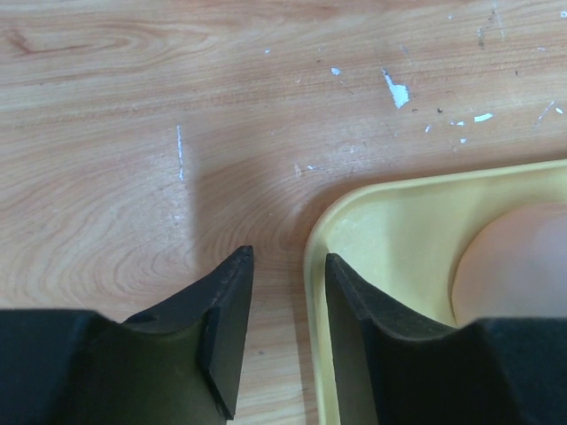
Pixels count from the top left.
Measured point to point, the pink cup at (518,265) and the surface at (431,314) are forty-eight millimetres apart.
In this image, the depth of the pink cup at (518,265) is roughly one hundred thirty-four millimetres.
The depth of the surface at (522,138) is one hundred fifty-seven millimetres.
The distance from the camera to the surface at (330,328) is one hundred twenty-two millimetres.
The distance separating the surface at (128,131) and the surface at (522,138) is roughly one hundred seventy-one millimetres.
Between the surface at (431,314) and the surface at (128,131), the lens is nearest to the surface at (128,131).
